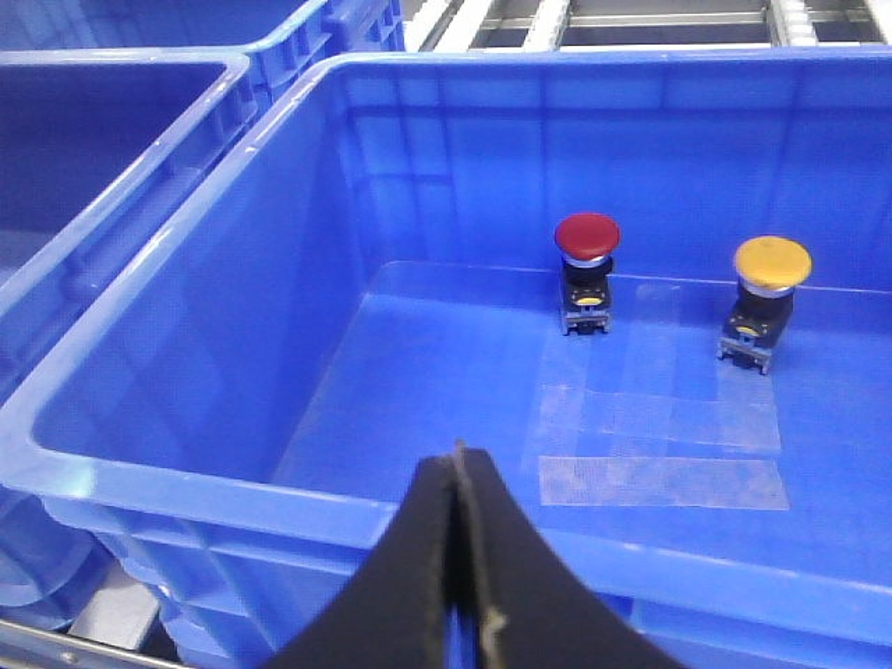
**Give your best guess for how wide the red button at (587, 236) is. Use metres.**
0.038 metres

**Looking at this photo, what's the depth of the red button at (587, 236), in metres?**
0.412 metres

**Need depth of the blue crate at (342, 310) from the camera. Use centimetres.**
47.8 centimetres

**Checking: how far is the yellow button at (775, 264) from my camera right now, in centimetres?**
37.2 centimetres

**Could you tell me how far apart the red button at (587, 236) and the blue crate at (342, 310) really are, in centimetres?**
17.6 centimetres

